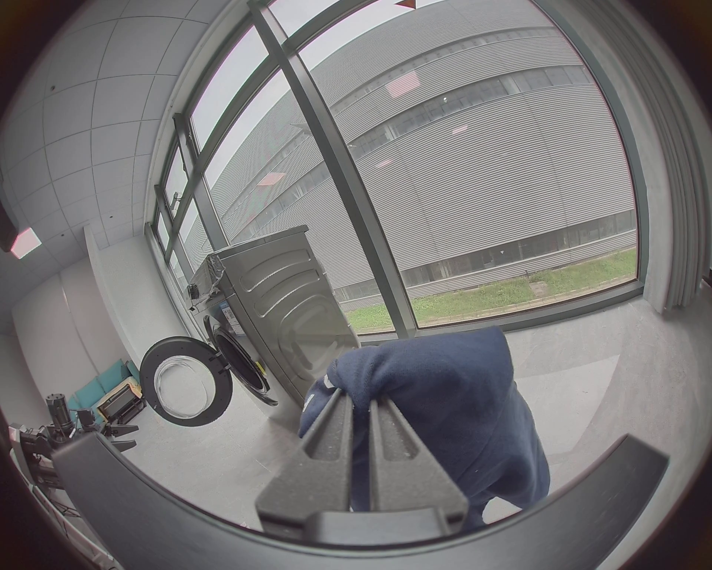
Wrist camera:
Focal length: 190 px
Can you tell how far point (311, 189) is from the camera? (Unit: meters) That's 1.056 m.
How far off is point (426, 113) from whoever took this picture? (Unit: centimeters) That's 65.7 cm.
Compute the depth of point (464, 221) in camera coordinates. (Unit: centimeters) It's about 80.7 cm away.
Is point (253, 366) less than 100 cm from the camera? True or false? true
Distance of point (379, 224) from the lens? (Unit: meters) Around 0.986 m.
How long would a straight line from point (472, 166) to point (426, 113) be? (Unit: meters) Around 0.319 m, point to point.
